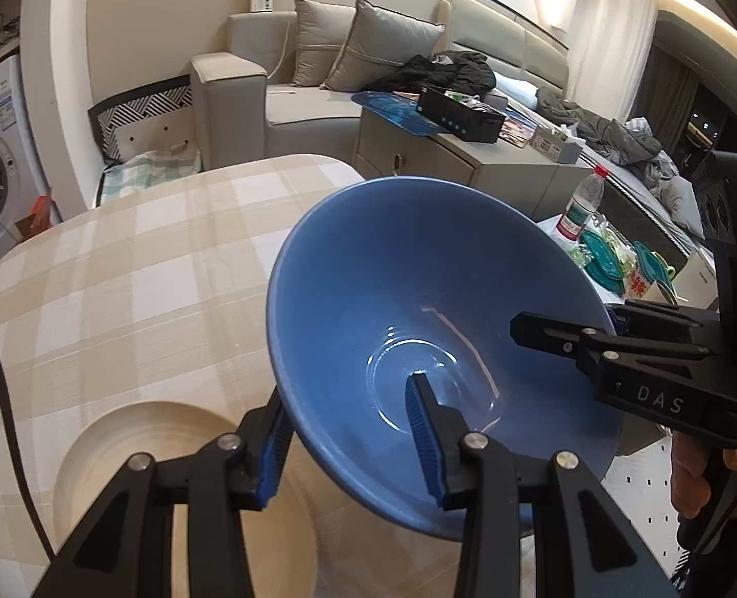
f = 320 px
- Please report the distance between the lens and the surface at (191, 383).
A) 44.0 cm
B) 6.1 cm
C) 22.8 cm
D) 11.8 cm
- C) 22.8 cm
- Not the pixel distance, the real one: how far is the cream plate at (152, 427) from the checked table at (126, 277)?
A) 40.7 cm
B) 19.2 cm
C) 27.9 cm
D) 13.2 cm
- B) 19.2 cm
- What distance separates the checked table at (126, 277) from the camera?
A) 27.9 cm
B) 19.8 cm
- A) 27.9 cm
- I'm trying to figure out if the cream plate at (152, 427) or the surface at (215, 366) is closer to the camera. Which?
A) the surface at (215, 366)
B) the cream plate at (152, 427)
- B) the cream plate at (152, 427)
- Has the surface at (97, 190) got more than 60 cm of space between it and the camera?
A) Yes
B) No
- A) Yes
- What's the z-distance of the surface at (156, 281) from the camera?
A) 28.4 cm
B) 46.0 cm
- A) 28.4 cm
